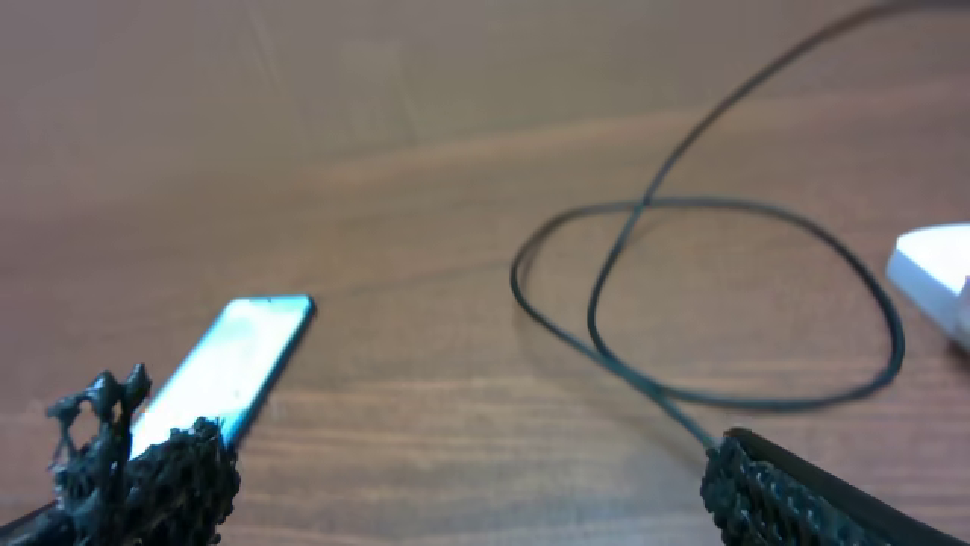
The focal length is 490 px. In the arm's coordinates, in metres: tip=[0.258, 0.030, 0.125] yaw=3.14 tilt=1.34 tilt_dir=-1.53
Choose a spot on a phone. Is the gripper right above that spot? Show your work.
Phone: pixel (217, 387)
Where the gripper would land: below the image
Offset right in the image ≈ -0.195 m
Offset up in the image ≈ 0.147 m
Image right, in the arm's axes = (cos(yaw), sin(yaw)) = (cos(3.14), sin(3.14)) = (-1.000, 0.002)
Image up, in the arm's axes = (-sin(yaw), cos(yaw)) = (-0.002, -1.000)
Move = offset right × image right + offset up × image up = -0.195 × (-1.000, 0.002) + 0.147 × (-0.002, -1.000) = (0.195, -0.147) m
New position = tip + move = (0.258, 0.030) + (0.195, -0.147) = (0.453, -0.117) m
Length of the move = √(0.195² + (-0.147)²) = 0.244 m
Lined up (within 0.02 m)? 0.244 ≥ 0.02, so no
